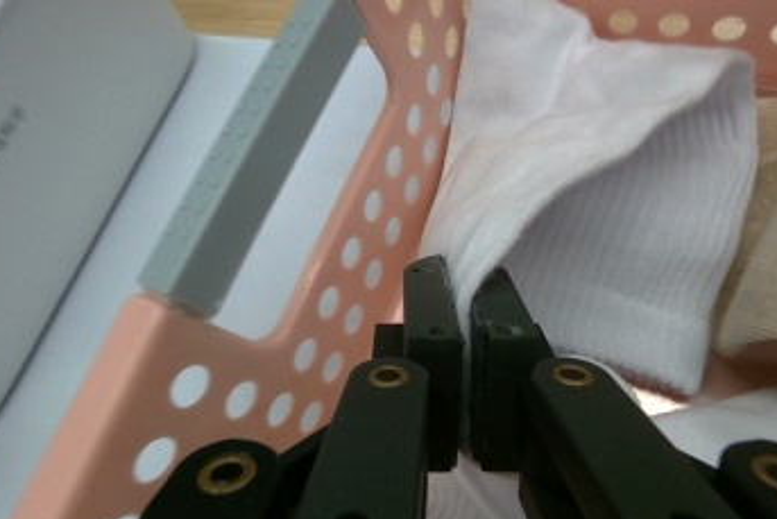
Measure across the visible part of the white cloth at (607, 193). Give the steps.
Actual size ~ 8.9 cm
Endpoints: (450, 152), (739, 229)
Apparent size = sqrt((739 - 450)**2 + (229 - 152)**2) = 299 px
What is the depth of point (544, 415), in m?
0.066
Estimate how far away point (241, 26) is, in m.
0.283
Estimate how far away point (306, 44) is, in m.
0.106
